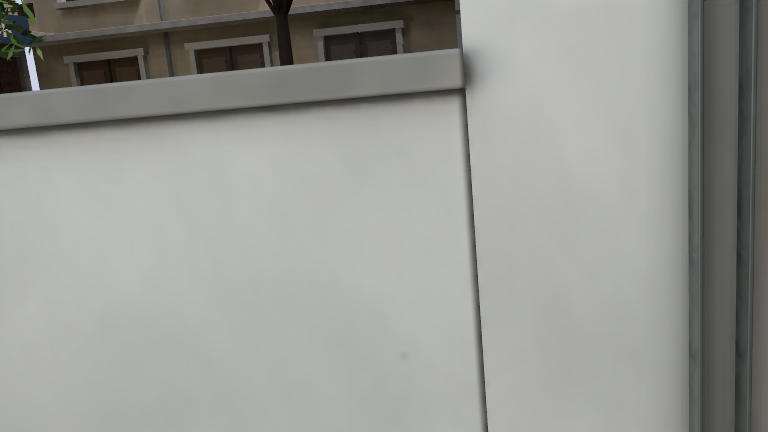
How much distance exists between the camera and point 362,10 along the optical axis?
11.614 m

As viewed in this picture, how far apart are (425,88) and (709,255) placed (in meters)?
0.343

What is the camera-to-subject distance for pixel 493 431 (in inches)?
30.06

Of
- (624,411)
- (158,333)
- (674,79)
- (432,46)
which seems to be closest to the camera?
(674,79)

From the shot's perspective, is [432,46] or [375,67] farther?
[432,46]

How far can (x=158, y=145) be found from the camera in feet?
2.460

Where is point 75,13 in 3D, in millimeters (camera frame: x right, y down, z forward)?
(-5761, -3782, 12349)

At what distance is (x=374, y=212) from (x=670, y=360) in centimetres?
36.0

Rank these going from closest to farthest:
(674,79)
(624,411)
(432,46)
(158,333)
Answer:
1. (674,79)
2. (624,411)
3. (158,333)
4. (432,46)

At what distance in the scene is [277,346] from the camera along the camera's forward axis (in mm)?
780

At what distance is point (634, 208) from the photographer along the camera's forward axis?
2.266ft

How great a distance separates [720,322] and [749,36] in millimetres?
294

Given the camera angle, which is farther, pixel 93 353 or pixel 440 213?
pixel 93 353

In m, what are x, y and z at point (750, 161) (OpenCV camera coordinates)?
(0.351, -0.052, 0.634)

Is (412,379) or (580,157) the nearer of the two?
(580,157)

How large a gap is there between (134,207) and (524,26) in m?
0.480

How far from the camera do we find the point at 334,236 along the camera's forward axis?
2.436 feet

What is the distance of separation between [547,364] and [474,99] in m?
0.304

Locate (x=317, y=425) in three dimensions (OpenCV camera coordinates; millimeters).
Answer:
(-80, 251, 794)

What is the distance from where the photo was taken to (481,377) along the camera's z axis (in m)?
0.755

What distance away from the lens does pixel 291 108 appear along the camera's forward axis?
721mm

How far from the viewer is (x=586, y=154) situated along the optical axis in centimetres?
68.6

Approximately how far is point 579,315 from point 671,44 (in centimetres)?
29.5
